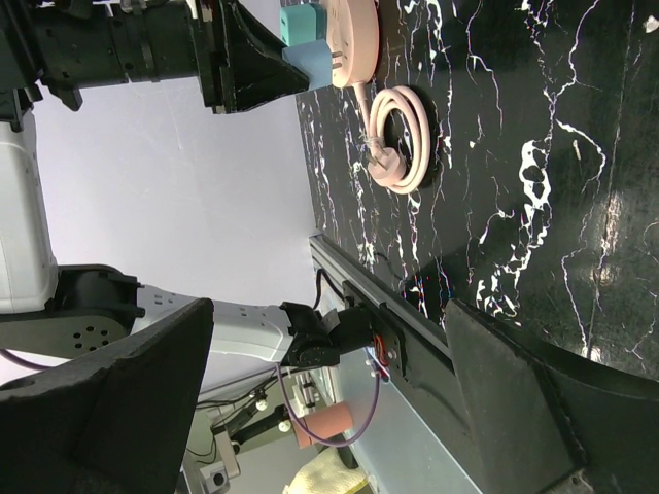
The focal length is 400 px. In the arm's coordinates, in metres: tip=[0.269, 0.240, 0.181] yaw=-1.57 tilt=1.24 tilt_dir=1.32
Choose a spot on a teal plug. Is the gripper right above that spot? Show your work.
Teal plug: at (303, 23)
Where the gripper would land: (654, 219)
Error right in the picture ≈ -0.356 m
Error up in the picture ≈ 0.049 m
Picture right, in the arm's axes = (cos(yaw), sin(yaw)) = (cos(-1.57), sin(-1.57)) = (0.001, -1.000)
Picture up, in the arm's axes = (-sin(yaw), cos(yaw)) = (1.000, 0.001)
Move = error right × picture right + error up × picture up = -0.356 × (0.001, -1.000) + 0.049 × (1.000, 0.001) = (0.049, 0.356) m
New position = tip + move = (0.269, 0.240) + (0.049, 0.356) = (0.318, 0.596) m
Length of the move = √(0.049² + 0.356²) = 0.359 m
Lined up (within 0.02 m)? 0.359 ≥ 0.02, so no
